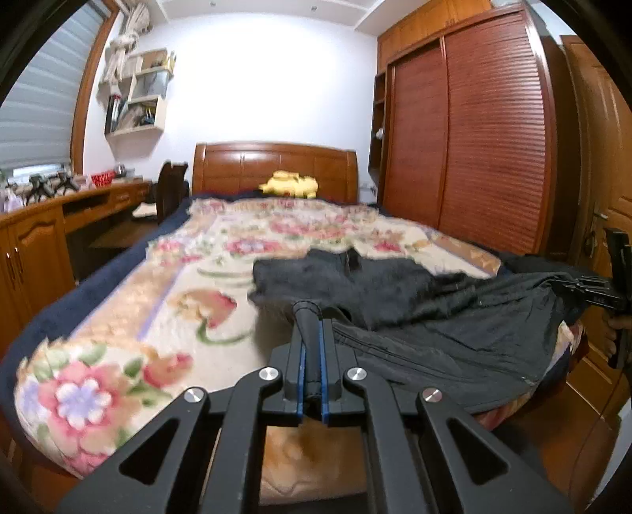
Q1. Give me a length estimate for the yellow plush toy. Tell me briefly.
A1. Estimated 40 centimetres.

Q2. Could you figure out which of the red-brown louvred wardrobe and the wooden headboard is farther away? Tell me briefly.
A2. the wooden headboard

